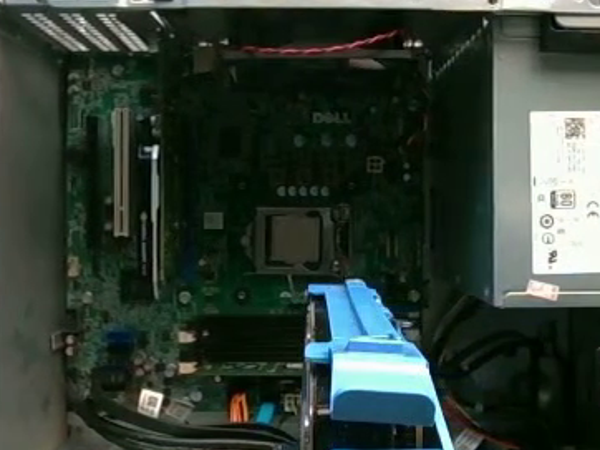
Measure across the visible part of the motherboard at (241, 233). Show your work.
True span ≈ 24.3 cm
Endpoints: (69, 233), (425, 235)
Apparent span = sqrt((425 - 69)^2 + (235 - 233)^2) = 356 px
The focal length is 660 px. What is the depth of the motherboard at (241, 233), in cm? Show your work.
Distance = focal length * true span / apparent span = 660 * 24.3 / 356 = 45.1 cm
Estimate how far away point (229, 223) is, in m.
0.446
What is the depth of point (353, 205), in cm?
44.9
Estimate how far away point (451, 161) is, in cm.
40.1
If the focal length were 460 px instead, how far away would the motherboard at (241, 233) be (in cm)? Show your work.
Distance = focal length * true span / apparent span = 460 * 24.3 / 356 = 31.4 cm
